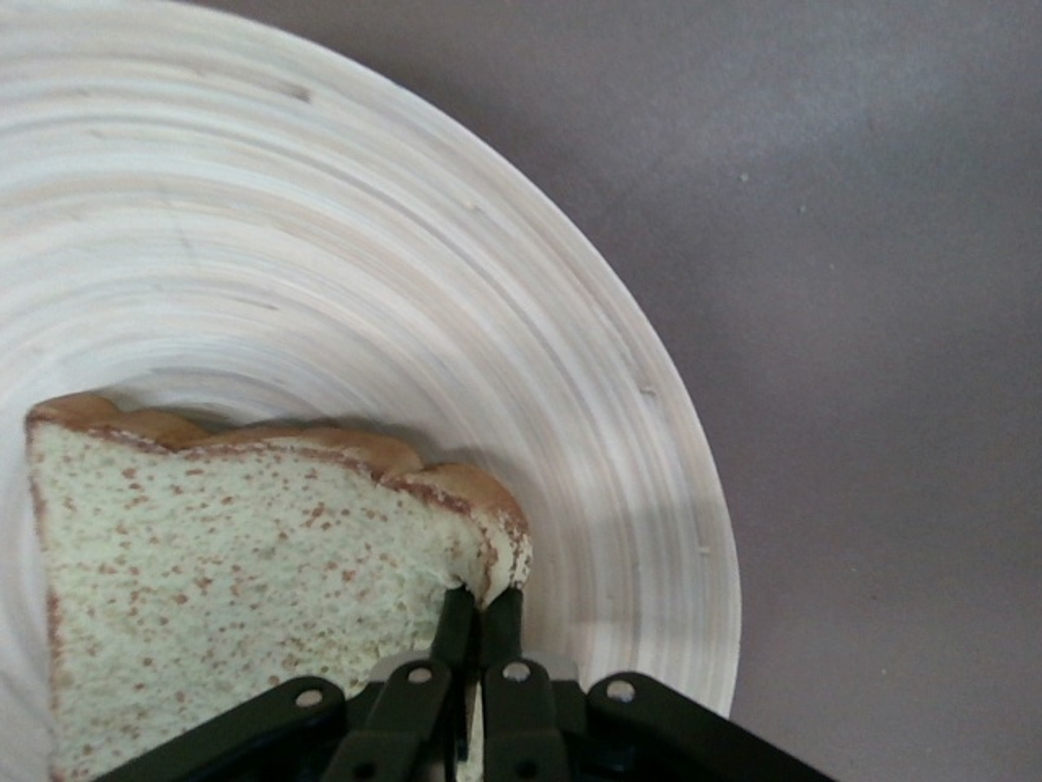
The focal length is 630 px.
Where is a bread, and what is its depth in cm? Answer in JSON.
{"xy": [246, 553], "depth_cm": 16.2}
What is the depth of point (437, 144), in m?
0.137
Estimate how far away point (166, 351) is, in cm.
17.2
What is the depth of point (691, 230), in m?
0.176
